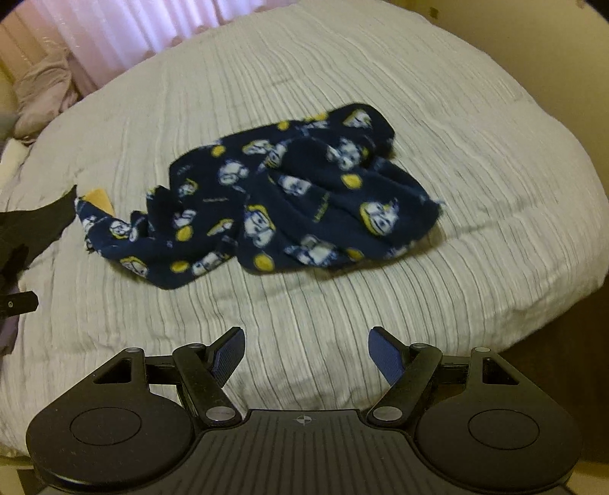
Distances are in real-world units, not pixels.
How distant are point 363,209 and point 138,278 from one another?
40.2cm

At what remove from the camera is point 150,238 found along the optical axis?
1.365 ft

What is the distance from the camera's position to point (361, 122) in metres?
0.462

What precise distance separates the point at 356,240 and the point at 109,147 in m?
0.797

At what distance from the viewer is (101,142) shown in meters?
0.680

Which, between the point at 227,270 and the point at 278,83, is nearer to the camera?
the point at 227,270

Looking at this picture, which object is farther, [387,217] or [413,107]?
[413,107]

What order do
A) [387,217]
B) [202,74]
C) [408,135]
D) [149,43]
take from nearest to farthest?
[387,217] → [408,135] → [202,74] → [149,43]

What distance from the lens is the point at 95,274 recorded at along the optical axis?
1.530ft

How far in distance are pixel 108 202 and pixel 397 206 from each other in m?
0.636

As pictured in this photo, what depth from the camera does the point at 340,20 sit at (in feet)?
2.617

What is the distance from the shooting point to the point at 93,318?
0.425 meters

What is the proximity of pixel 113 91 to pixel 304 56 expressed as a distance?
853mm

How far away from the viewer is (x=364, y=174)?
396mm

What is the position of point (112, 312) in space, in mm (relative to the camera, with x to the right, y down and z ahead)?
(-363, 88, 427)

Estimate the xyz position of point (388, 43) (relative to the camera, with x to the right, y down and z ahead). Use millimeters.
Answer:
(252, -713, 694)

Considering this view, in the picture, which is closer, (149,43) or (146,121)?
(146,121)

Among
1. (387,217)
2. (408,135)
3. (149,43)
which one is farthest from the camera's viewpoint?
(149,43)

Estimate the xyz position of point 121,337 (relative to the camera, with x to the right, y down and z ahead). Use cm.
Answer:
(-32.8, 12.7, 40.5)

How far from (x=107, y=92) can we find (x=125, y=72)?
16.9cm

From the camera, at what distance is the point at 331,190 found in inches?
15.77

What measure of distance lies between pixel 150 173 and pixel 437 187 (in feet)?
2.011

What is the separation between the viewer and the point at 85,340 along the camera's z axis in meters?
0.411
